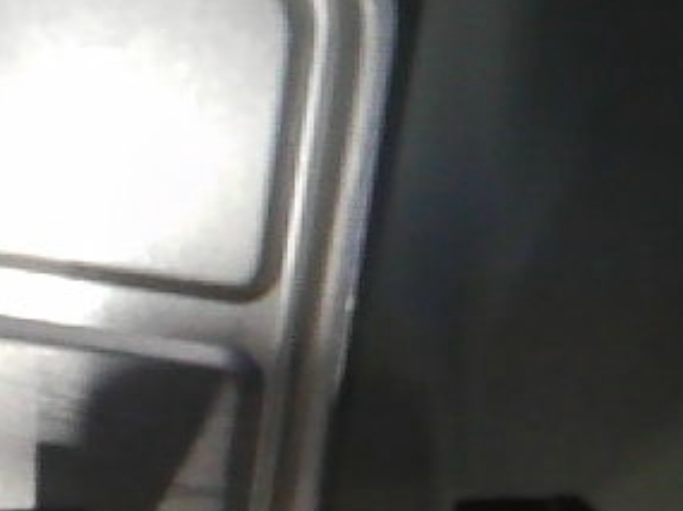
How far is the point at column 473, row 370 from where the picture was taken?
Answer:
About 5.1 in.
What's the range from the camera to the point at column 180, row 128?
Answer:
It's 4.7 in away.
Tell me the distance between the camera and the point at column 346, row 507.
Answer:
Somewhere near 5.2 in.
